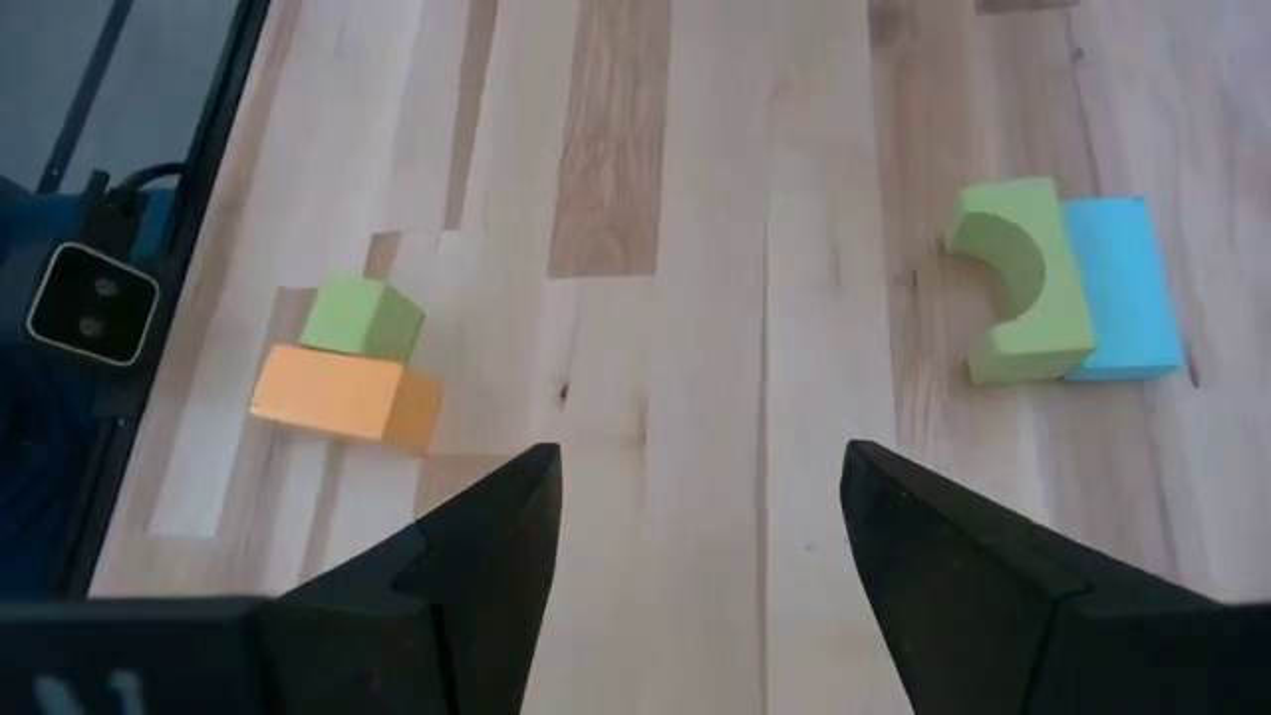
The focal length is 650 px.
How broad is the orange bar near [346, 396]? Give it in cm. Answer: 3.0 centimetres.
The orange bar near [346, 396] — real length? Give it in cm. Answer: 6.7 centimetres.
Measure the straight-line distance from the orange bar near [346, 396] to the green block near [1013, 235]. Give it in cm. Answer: 23.7 centimetres.
